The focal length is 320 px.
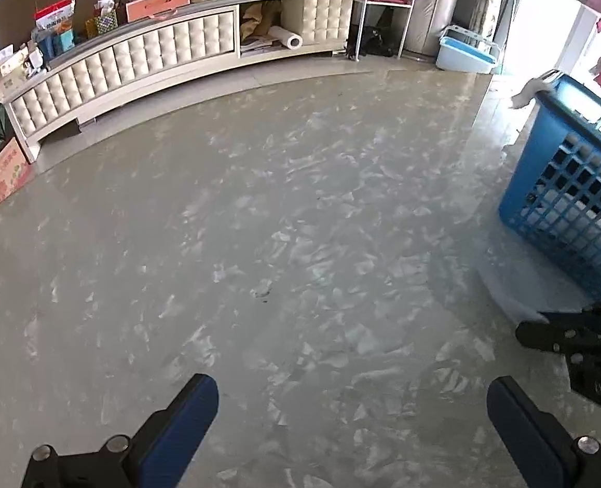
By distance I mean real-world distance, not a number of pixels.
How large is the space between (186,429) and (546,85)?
0.268 m

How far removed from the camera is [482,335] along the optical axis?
183mm

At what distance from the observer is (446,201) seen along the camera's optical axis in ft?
0.855

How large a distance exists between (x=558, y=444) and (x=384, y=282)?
16.6cm

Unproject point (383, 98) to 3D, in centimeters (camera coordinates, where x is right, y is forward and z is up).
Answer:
(10.1, 37.6, 19.3)

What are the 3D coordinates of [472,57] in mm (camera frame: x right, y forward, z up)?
(884, 1350, 1080)

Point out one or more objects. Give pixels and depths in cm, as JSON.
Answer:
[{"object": "marble floor", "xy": [292, 257], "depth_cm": 22.5}]

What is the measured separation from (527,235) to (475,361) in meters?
0.131

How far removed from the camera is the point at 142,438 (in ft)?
0.220

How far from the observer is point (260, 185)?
0.273 metres

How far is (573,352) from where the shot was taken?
0.385 feet

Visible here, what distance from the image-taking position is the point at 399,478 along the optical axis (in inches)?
5.30

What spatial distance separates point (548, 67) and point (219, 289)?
7.025 feet

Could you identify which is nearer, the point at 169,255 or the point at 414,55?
the point at 169,255

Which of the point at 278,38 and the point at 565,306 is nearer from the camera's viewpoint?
the point at 565,306

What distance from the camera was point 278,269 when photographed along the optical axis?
21.8cm

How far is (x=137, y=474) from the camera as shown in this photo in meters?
0.055

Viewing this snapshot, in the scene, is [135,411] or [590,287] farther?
[590,287]
